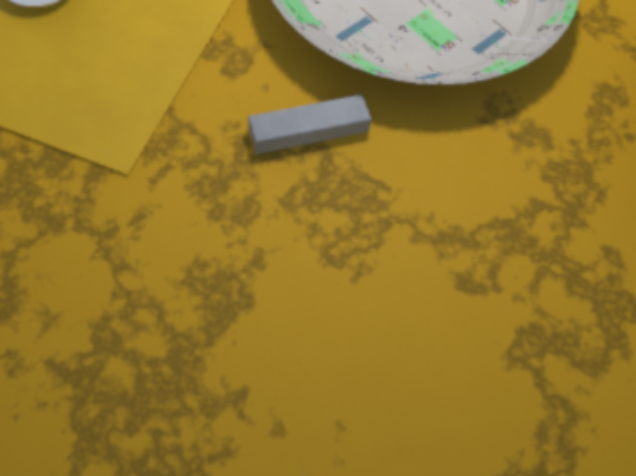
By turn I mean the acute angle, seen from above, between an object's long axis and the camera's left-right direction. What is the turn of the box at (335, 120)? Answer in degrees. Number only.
16
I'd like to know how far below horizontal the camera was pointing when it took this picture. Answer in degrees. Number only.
63
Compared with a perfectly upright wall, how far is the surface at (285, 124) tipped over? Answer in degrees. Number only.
89
